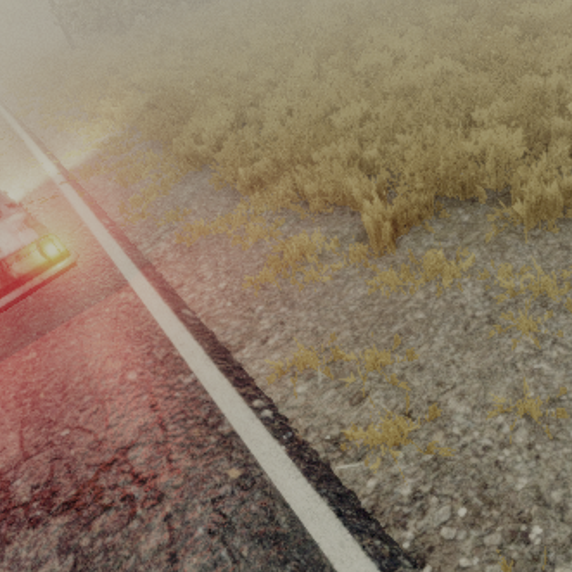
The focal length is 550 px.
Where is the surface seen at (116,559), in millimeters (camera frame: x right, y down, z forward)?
(-960, 1561, 3318)

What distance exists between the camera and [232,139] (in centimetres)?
731

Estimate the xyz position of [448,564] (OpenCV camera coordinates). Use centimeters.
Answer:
(82, 139, 278)

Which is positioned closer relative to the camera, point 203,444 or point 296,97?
point 203,444

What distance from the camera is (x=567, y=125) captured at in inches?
225

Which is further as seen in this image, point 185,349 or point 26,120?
point 26,120

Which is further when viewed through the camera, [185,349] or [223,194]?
[223,194]

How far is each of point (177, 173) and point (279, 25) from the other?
887 cm

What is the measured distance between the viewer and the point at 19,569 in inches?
138

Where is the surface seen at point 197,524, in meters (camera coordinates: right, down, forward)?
(-0.50, 1.38, 3.33)

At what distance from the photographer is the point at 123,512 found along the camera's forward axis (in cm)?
358

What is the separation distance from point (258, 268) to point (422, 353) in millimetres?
2261

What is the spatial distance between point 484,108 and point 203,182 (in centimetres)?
414

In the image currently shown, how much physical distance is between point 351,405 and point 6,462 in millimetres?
2632

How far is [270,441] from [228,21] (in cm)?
1730

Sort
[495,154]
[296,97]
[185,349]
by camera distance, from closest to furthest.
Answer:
[185,349] < [495,154] < [296,97]

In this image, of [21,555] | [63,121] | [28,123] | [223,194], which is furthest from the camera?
[28,123]

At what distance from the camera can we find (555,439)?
10.2 ft

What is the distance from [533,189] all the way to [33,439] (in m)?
4.50

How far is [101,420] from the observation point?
437 centimetres

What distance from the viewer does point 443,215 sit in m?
5.25

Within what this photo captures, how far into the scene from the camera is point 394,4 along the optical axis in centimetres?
1222

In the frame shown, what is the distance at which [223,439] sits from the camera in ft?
12.5
